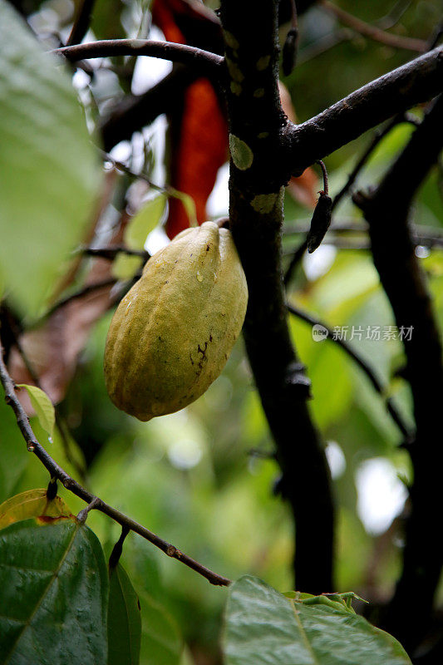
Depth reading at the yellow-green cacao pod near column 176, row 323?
The yellow-green cacao pod near column 176, row 323 appears at a camera distance of 0.664m.
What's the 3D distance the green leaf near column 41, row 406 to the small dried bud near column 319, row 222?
The direct distance between the green leaf near column 41, row 406 and the small dried bud near column 319, row 222 works out to 0.276m.
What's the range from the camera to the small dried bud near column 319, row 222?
The camera sees the small dried bud near column 319, row 222 at a depth of 0.665m.
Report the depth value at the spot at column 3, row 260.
The distance between the lens and the spot at column 3, row 260 is 0.446m.
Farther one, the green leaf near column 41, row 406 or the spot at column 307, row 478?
Measured from the camera, the farther of the green leaf near column 41, row 406 and the spot at column 307, row 478 is the spot at column 307, row 478.
